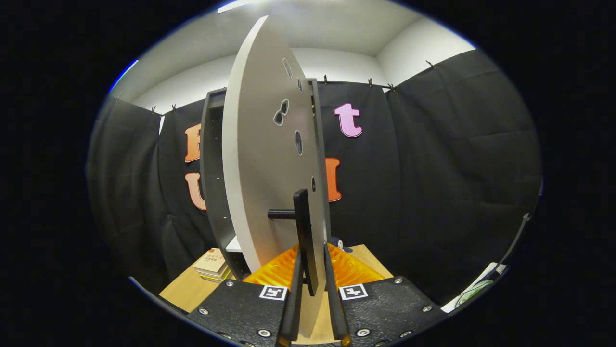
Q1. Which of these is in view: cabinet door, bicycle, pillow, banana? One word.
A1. Door

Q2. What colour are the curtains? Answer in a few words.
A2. They are black.

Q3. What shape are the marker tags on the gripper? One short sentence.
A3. The marker tags are square.

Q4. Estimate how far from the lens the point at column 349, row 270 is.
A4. 0.086 m.

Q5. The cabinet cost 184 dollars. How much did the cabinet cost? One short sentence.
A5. The cabinet cost 184 dollars.

